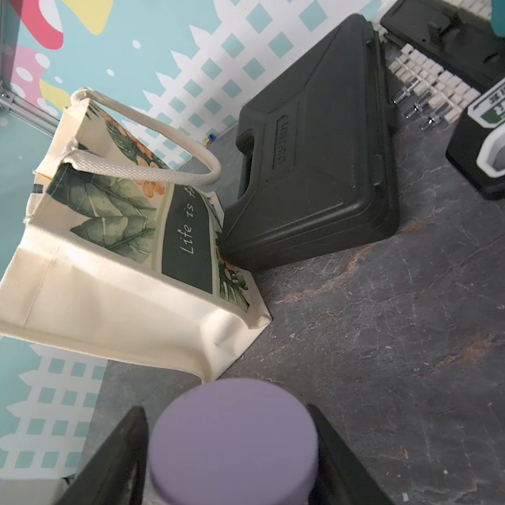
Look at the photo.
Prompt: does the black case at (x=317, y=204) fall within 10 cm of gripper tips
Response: No.

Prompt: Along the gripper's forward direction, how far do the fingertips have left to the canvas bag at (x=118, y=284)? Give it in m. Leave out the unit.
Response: 0.177

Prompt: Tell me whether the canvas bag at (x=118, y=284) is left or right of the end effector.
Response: left

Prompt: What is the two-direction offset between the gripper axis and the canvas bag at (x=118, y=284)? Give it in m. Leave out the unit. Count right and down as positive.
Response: [-0.103, 0.057]

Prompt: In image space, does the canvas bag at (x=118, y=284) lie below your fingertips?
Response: No.

